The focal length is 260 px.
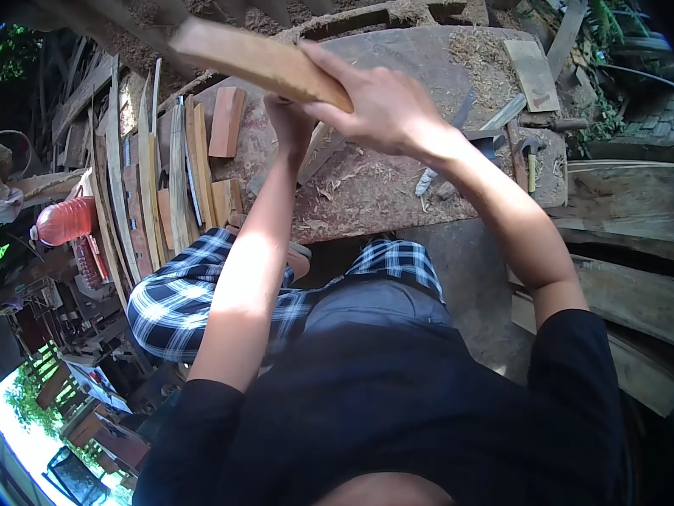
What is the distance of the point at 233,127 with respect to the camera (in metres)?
0.532

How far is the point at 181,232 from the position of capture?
620 millimetres

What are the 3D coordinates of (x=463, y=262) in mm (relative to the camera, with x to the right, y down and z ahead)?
(632, 47, 1200)

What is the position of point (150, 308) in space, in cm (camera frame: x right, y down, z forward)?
(-23.8, 7.1, 26.6)

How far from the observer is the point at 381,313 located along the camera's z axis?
339 mm

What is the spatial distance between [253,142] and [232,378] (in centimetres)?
54.5

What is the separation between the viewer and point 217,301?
26.4cm

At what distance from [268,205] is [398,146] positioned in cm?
16.3

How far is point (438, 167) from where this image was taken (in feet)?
0.676

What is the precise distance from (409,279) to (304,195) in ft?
1.028

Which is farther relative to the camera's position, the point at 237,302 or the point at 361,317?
the point at 361,317

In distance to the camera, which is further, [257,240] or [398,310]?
[398,310]

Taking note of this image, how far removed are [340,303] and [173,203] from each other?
0.543 metres

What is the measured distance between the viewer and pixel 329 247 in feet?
4.975

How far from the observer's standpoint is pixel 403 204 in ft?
1.890

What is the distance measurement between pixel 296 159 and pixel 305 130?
41 mm

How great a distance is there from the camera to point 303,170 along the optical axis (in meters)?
0.547

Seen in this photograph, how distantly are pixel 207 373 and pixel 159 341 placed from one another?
138 mm

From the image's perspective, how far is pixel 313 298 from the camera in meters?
0.450

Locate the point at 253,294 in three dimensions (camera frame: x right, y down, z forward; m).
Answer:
(-0.090, 0.045, 0.271)
